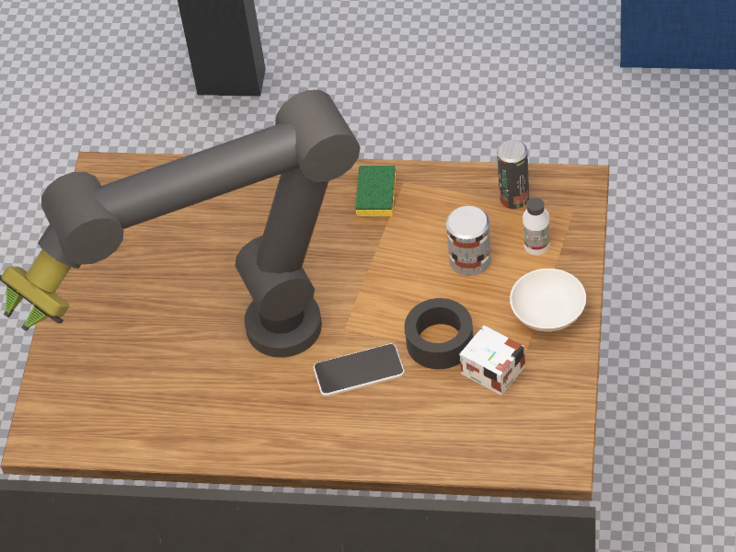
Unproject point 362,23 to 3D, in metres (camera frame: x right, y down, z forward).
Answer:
(-0.012, -0.609, 5.269)

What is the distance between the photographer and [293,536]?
3.497 m

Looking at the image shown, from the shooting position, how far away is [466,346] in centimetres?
364.1

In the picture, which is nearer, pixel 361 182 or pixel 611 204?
pixel 361 182

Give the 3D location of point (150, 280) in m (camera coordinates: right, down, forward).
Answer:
(-0.385, 0.007, 3.864)

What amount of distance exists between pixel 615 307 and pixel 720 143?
52.3 cm

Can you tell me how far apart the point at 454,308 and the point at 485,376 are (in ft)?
0.465

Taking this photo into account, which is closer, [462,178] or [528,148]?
[462,178]

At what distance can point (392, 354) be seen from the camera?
370.7cm

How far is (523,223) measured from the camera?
3.778 meters

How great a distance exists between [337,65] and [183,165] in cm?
181.5

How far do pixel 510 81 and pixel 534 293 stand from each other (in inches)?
56.50

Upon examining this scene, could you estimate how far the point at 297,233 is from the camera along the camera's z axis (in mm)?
3544

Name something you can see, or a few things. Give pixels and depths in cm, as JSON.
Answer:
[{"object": "bowl", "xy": [547, 299], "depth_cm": 375.7}]

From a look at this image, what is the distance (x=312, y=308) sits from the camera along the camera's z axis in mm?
3749

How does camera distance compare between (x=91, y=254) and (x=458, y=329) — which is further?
(x=458, y=329)

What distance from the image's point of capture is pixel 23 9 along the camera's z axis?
5398mm

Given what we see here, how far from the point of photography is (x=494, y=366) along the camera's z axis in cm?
361.1
